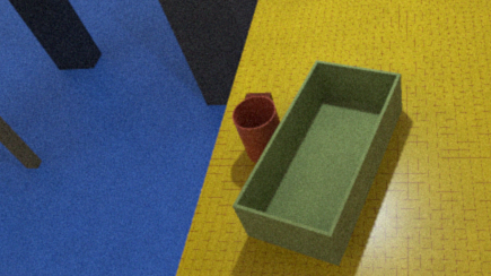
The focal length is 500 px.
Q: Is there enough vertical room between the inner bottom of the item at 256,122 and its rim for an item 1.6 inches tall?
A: yes
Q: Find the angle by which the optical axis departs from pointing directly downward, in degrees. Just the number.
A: 43
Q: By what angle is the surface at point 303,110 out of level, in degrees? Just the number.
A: 90
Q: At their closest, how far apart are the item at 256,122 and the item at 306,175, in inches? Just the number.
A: 0.4
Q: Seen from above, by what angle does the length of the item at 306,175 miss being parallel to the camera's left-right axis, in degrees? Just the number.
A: 62
